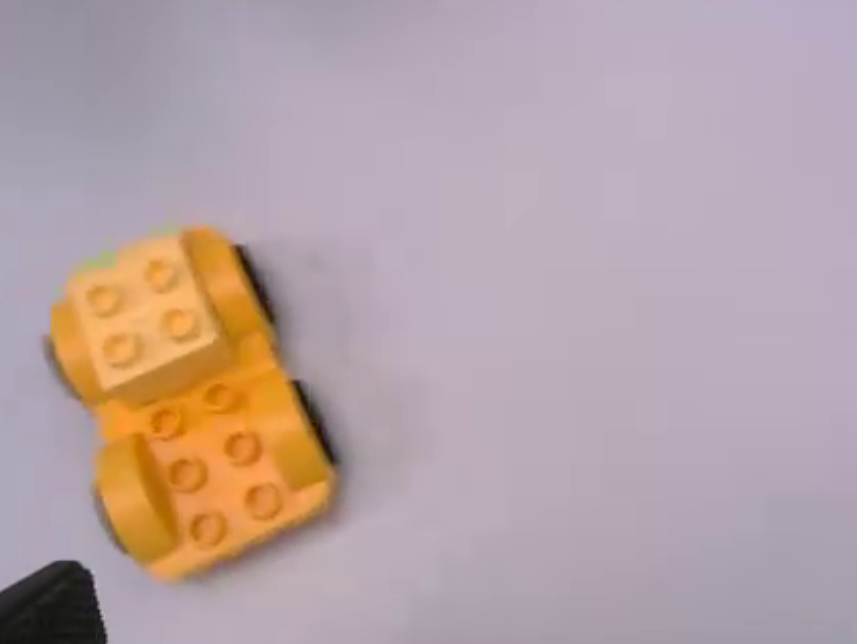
In this picture, the car at <187, 403> is left of the gripper or right? Answer in a sentence.
Answer:
To center on the car at <187, 403>, the arm must translate left.
Given the gripper's current pointing direction, how far ahead of the fingertips is the car at <187, 403>? (Unit: cm) Answer in a sentence.
Answer:
The forward distance from the fingertips along the gripper's pointing direction to the car at <187, 403> is 11.6 cm.
